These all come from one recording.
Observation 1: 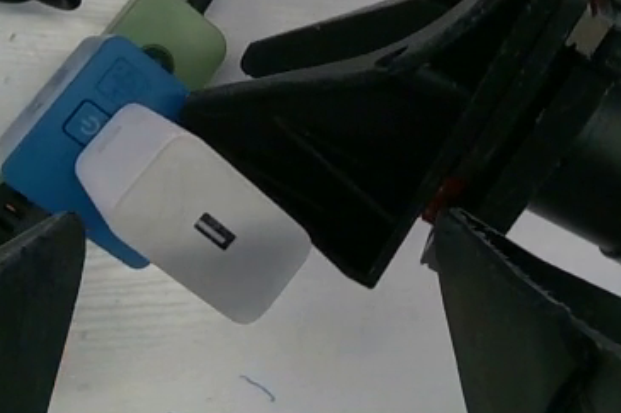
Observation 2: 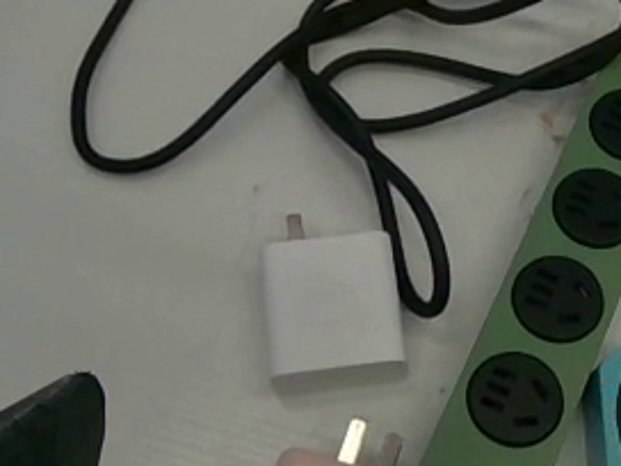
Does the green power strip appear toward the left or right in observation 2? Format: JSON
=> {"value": "right"}
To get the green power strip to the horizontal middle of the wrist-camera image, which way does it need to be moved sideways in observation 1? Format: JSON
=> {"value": "right"}
